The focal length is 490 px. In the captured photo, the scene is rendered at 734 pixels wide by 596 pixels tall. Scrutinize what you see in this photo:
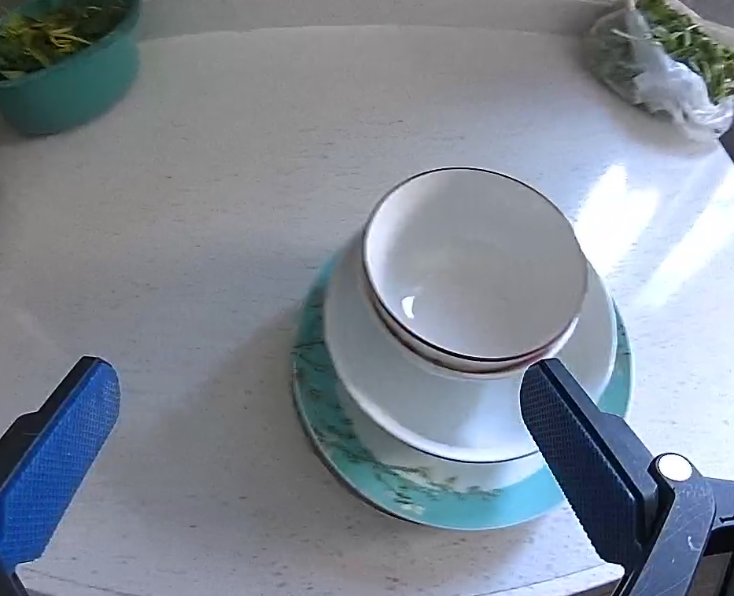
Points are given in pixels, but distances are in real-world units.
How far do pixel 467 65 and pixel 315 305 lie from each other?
1.102ft

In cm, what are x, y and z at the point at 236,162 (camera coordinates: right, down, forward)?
(-10.8, -11.2, 38.0)

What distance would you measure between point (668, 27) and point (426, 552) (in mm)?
549

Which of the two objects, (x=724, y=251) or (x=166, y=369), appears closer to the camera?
(x=166, y=369)

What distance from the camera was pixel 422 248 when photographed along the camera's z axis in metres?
0.248

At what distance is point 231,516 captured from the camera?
0.248m

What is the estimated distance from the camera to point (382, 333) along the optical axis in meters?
0.214

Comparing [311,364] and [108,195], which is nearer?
[311,364]

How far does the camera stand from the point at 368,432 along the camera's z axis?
0.257 m

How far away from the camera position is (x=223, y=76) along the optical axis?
43.7 centimetres

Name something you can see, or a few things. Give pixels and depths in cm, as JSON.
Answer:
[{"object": "top bowl", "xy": [472, 261], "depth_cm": 25.0}, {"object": "white plate", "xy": [399, 395], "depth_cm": 21.6}, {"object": "table", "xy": [218, 191], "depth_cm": 36.2}, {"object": "teal plate", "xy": [460, 498], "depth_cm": 23.6}]

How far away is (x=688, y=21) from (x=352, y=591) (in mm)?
642

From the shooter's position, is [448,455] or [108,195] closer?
[448,455]

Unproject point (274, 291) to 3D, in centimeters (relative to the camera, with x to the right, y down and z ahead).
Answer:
(-6.2, -0.4, 32.1)

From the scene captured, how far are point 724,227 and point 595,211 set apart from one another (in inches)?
6.17

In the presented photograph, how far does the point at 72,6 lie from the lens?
0.385m

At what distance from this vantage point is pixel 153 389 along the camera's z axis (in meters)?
0.280

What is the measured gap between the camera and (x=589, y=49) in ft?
1.526
